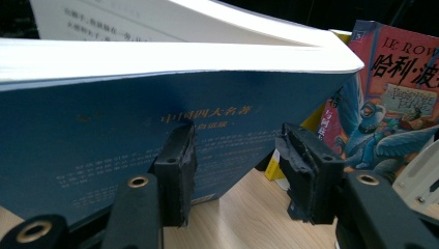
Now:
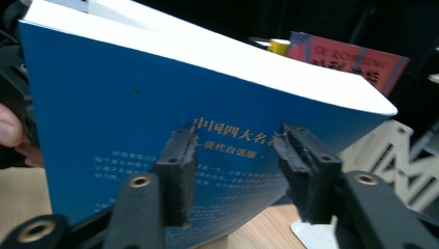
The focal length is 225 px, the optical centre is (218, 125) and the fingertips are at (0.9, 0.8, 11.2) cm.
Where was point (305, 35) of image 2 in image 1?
[376, 24]
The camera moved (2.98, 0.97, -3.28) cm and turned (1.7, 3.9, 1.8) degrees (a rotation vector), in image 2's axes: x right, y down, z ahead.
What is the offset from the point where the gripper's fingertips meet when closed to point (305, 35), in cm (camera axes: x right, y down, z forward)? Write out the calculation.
In image 1: (376, 24)
Lens distortion: small
Corrected for the turn = (376, 24) rotated by (-1.7, -3.9, -1.8) degrees = (349, 32)
Disparity in x = 349 - 305 = 44 px
Pixels from centre = 349 - 218 = 131 px
Depth = (focal length · move right - pixels from centre · move ahead) / disparity = (225 · 2.98 - 131 · (-3.28)) / 44 = (670.5 - (-429.68)) / 44 = 1100.18 / 44 = 25.0 cm
Right of the camera = (x - centre x) · depth / focal length = (305 - 218) · 25.0 / 225 = 9.7 cm
Down from the camera = (y - centre y) · depth / focal length = (35 - 125) · 25.0 / 225 = -10.0 cm
From the fingertips = (right, down, depth) - fingertips = (9.7, -10.0, 25.0) - (0.9, 0.8, 11.2) = (8.8, -10.8, 13.8) cm
Is that point where the fingertips would close? no
